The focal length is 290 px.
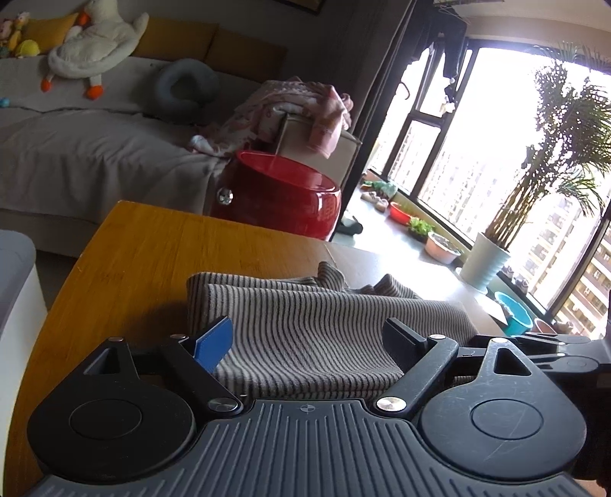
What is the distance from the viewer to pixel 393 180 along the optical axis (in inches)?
138.60

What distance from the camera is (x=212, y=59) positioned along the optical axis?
1.143 m

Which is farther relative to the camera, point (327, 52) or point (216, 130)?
point (327, 52)

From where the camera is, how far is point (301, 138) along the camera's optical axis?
0.755m

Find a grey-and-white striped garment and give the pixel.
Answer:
(306, 325)

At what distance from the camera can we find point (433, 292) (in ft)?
1.262

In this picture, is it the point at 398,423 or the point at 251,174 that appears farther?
the point at 251,174

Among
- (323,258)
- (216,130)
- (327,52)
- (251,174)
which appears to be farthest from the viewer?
(327,52)

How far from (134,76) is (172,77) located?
0.221m

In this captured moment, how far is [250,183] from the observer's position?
47.9 cm

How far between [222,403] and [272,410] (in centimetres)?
1.3

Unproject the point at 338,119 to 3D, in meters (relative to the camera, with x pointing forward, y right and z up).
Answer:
(0.724, 0.090, 0.365)

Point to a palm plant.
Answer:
[554,153]

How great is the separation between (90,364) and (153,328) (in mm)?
114

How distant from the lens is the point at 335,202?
1.845 ft

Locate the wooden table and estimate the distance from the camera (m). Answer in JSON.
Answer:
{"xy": [160, 252], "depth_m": 0.243}

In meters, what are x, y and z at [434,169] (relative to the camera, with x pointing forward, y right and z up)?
(2.864, 1.424, 0.916)

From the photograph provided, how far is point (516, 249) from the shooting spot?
1855 mm

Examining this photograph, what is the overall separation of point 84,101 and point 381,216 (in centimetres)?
261.6

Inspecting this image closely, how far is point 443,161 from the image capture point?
107.45 inches
